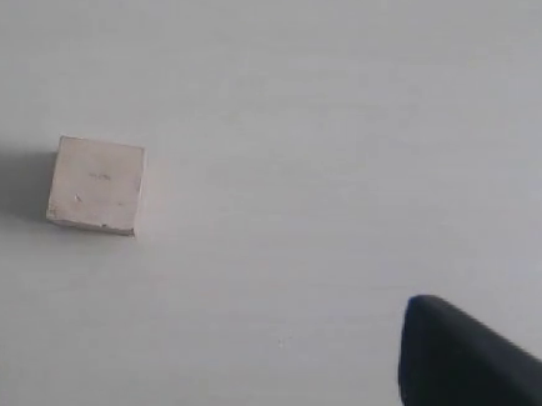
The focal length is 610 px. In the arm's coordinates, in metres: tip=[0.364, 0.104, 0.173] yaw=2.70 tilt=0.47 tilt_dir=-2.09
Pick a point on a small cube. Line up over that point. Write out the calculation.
Small cube: pixel (95, 193)
Going straight down, the gripper lands at: (167, 281)
Error right in the image ≈ -0.034 m
Error up in the image ≈ 0.042 m
Image right, in the arm's axes = (cos(yaw), sin(yaw)) = (cos(2.70), sin(2.70)) = (-0.904, 0.427)
Image up, in the arm's axes = (-sin(yaw), cos(yaw)) = (-0.427, -0.904)
Move = error right · image right + error up · image up = -0.034 · (-0.904, 0.427) + 0.042 · (-0.427, -0.904) = (0.013, -0.052) m
Goal = tip + move = (0.364, 0.104) + (0.013, -0.052) = (0.377, 0.052) m
Length of the move = √(0.013² + (-0.052)²) = 0.054 m
Lined up to begin with (within 0.02 m)? 0.054 ≥ 0.02, so no
